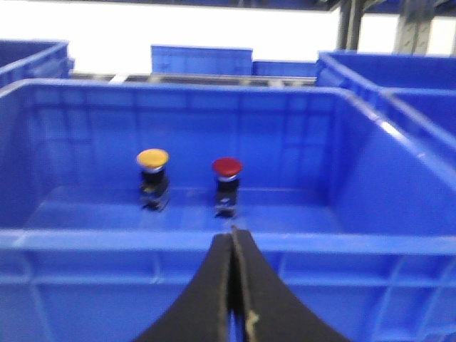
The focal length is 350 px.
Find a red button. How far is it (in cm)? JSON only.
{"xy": [226, 167], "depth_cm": 44.8}
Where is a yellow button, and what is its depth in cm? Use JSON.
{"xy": [152, 158], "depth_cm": 45.7}
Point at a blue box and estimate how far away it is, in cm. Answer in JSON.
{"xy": [347, 210], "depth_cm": 44.4}
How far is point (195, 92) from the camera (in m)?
0.46
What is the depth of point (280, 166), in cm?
52.2
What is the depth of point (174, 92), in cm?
46.2
